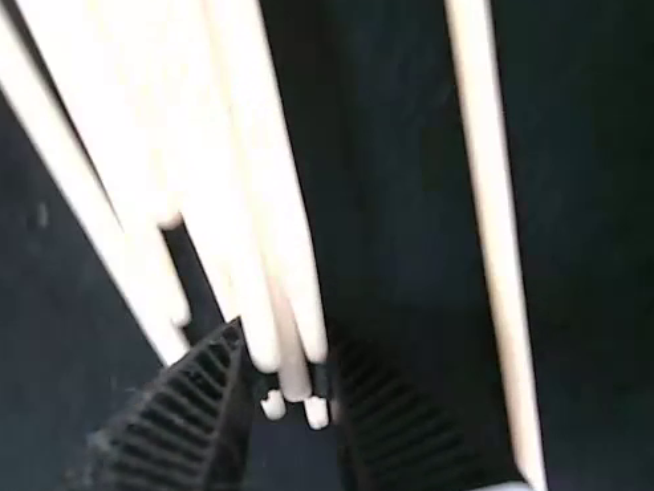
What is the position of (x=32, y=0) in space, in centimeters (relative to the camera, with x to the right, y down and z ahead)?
(-4.5, -3.8, 9.3)

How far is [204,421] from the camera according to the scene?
96mm

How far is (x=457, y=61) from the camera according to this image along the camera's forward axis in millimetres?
102

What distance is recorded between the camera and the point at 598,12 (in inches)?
3.90

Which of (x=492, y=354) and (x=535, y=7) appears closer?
(x=535, y=7)

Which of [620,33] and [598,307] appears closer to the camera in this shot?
[620,33]

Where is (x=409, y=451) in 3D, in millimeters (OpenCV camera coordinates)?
(12, 31, 91)

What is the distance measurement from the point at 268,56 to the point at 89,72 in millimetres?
29

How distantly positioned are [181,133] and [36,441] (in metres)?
0.083

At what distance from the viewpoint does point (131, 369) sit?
0.128 meters

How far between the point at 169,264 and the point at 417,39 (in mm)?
62

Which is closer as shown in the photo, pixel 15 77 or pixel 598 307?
pixel 15 77

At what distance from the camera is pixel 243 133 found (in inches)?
3.97

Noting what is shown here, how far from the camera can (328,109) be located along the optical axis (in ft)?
0.345

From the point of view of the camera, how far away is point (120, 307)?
12.2cm

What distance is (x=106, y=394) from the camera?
0.430 ft

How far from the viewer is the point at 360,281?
4.71 inches

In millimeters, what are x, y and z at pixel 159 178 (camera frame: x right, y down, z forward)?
(-30, -12, 107)

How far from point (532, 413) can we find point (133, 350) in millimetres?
87

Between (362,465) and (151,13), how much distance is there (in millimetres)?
75
